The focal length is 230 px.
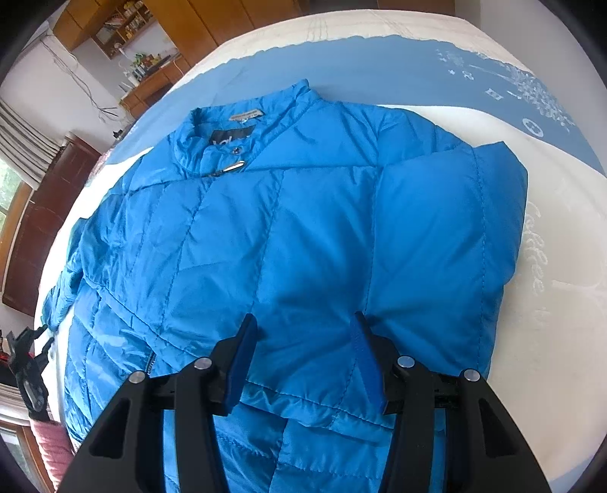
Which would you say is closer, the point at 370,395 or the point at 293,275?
the point at 370,395

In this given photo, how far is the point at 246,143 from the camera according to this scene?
0.20 meters

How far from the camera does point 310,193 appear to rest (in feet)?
0.48

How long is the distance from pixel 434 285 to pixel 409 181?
0.06 metres

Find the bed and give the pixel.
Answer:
(550, 322)

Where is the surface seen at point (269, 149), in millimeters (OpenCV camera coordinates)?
(-29, -91, 178)

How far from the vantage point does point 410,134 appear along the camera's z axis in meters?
0.14

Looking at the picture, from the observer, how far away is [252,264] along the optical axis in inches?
5.48

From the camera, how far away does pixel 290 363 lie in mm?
109

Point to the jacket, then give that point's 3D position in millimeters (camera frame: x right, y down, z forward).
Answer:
(266,228), at (-24, -19, 146)

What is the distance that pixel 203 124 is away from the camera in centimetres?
23.2

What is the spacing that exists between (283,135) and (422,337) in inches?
7.06

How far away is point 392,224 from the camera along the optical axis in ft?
0.39

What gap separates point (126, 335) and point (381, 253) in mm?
210

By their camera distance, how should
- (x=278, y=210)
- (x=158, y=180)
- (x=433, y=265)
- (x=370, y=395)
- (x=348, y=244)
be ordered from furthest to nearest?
1. (x=158, y=180)
2. (x=278, y=210)
3. (x=348, y=244)
4. (x=433, y=265)
5. (x=370, y=395)

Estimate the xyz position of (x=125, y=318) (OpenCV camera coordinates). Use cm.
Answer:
(-15.8, 5.4, 15.8)

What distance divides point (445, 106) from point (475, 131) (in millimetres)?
44

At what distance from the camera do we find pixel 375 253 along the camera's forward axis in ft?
0.39

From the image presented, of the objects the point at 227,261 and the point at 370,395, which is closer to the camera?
the point at 370,395
